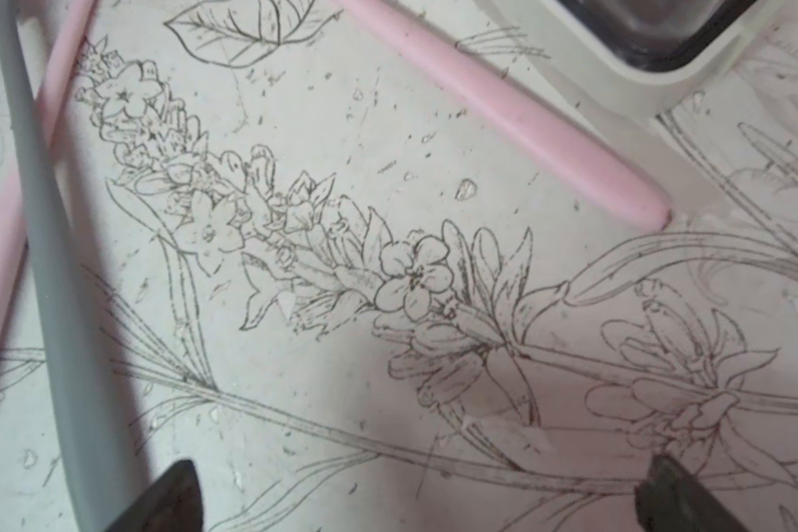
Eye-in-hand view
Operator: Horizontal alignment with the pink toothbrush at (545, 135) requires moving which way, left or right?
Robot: Right
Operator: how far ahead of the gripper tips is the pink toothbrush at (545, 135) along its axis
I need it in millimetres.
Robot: Around 78 millimetres
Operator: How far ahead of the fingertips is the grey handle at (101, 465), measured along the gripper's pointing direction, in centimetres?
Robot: Around 2.9 centimetres
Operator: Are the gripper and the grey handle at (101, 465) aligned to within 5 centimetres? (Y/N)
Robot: N
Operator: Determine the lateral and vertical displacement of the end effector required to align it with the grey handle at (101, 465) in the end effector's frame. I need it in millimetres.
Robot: 83 millimetres to the left; 32 millimetres down
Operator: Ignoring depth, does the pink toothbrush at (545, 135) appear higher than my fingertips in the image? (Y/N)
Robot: Y
